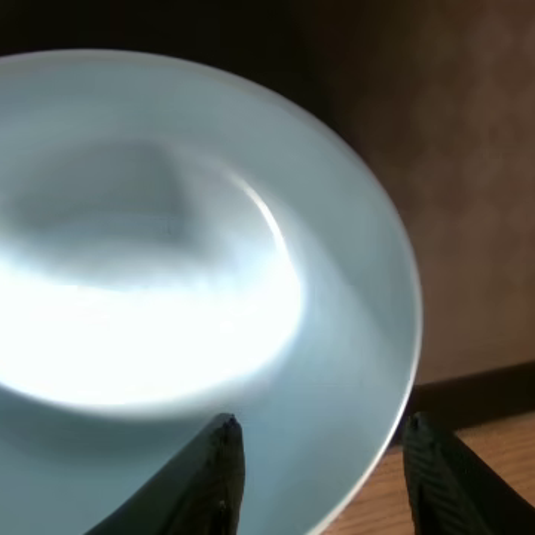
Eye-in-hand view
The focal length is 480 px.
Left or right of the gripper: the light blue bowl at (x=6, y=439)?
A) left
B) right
A)
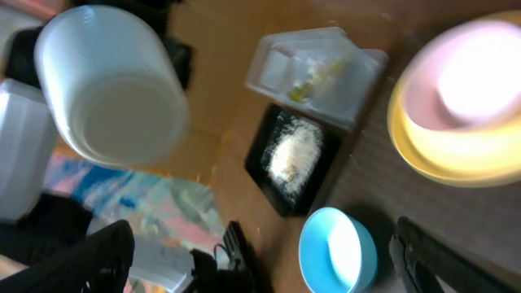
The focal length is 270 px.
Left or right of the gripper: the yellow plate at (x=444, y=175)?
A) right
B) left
A)
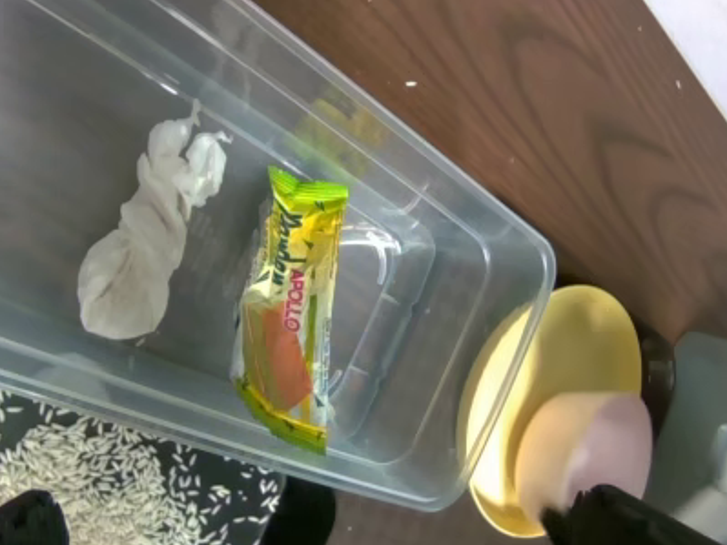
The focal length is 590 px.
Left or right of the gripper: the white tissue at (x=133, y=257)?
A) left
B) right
A)
